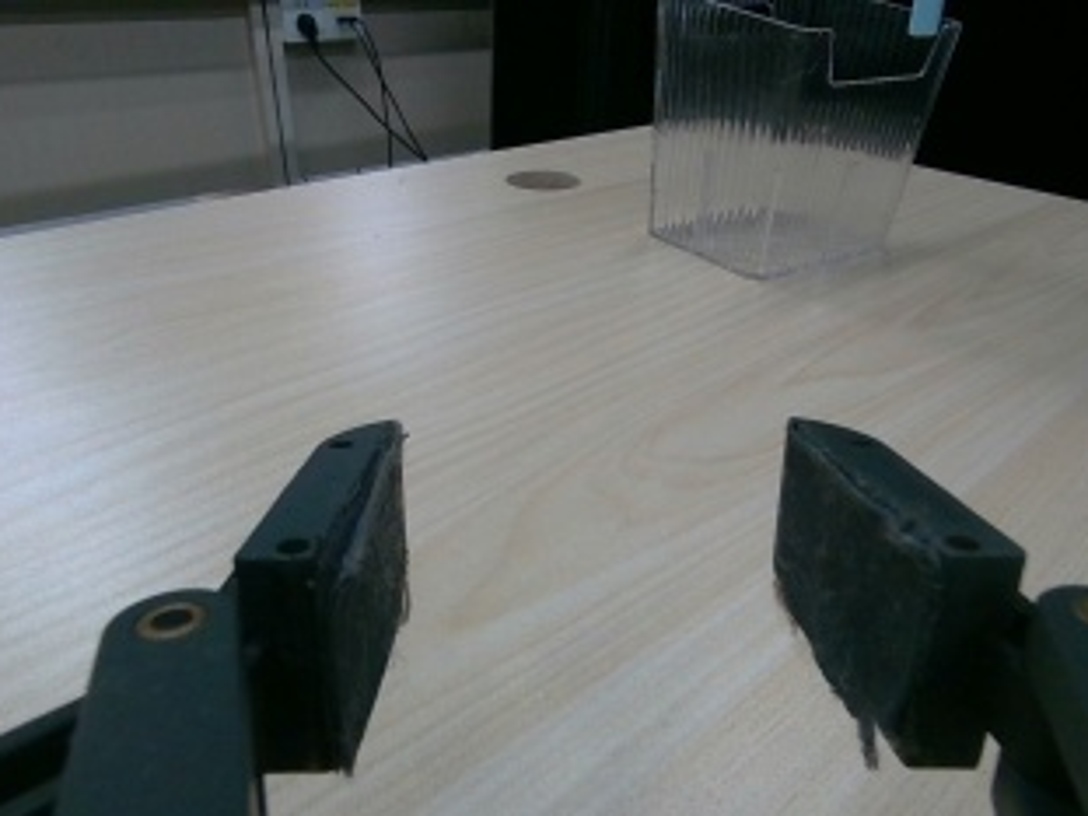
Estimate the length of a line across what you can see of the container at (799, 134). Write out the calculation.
True size ≈ 12.2 cm
Edges: (652, 140), (918, 140)
Apparent size = 918 - 652 = 266 px
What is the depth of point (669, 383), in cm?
26.6
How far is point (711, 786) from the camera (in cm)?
13.9
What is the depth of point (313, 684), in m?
0.07
